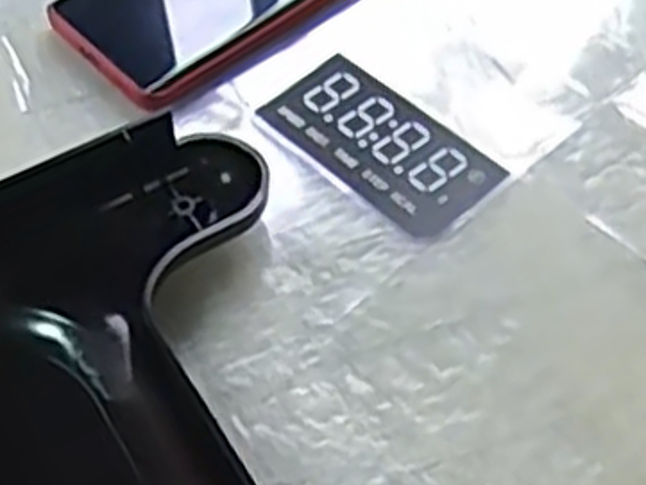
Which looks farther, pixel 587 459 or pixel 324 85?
pixel 324 85

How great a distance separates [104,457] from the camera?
1.292 ft

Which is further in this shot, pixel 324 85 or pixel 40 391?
pixel 324 85

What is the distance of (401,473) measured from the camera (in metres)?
0.37

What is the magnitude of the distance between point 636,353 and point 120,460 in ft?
0.59

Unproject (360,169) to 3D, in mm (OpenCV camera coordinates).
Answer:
(14, -29, 446)

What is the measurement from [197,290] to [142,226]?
0.03m

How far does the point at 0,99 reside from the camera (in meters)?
0.47

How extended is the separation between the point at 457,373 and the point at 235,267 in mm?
87

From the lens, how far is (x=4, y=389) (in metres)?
0.38

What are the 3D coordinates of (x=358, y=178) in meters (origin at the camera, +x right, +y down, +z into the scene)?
(0.014, -0.025, 0.442)

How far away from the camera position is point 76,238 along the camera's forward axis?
0.40 metres

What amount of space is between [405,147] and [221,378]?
12.6 centimetres

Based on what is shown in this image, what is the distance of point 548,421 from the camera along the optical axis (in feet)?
1.25

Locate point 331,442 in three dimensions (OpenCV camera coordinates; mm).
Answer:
(2, 65, 378)

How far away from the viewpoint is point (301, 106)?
0.46 m

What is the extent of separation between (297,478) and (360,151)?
0.14 metres

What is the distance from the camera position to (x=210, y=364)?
39.2 centimetres

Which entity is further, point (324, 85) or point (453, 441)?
point (324, 85)

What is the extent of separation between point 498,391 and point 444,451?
1.16 inches

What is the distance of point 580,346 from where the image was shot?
0.40 metres
